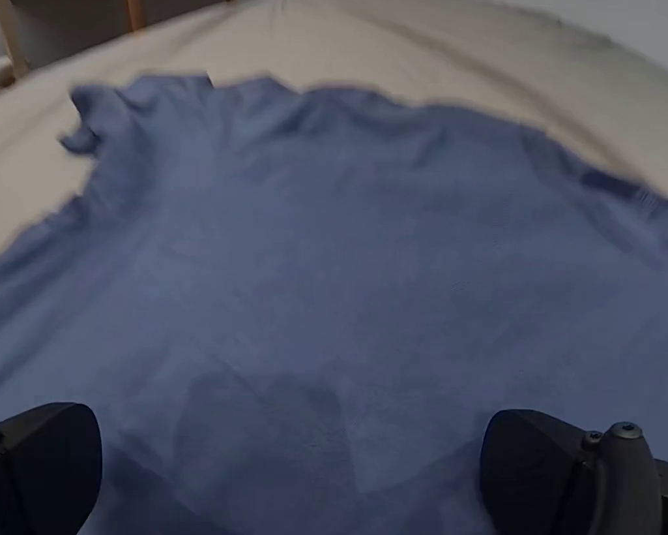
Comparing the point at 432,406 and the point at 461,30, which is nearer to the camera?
the point at 432,406

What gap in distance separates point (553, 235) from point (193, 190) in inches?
8.11

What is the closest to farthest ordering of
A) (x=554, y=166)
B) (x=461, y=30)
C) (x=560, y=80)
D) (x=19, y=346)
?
1. (x=19, y=346)
2. (x=554, y=166)
3. (x=560, y=80)
4. (x=461, y=30)

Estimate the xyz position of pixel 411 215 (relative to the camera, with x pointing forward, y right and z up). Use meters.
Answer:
(0.200, 0.043, 0.028)

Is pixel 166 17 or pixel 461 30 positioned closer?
pixel 461 30

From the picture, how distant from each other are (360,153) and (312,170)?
0.122ft

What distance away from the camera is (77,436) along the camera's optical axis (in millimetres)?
91

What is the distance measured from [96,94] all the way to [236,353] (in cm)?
22.9

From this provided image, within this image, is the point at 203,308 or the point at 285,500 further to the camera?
the point at 203,308

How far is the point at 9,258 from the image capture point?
0.146m

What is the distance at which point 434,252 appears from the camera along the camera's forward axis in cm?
18.3

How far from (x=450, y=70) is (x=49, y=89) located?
436 millimetres

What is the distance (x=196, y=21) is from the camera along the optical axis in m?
0.477

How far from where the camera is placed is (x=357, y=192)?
21.2cm

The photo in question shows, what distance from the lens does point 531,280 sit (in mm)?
173

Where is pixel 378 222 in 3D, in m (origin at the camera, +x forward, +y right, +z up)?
(0.195, 0.024, 0.023)

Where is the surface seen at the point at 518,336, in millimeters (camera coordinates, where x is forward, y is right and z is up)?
(154, 83, -32)

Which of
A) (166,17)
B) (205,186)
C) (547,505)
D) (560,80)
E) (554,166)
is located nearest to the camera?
(547,505)

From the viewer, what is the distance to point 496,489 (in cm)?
10.4

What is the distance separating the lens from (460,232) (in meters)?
0.193

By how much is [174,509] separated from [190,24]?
0.609 m

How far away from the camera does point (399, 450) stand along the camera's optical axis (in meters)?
0.123

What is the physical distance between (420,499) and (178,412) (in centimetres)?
9.2
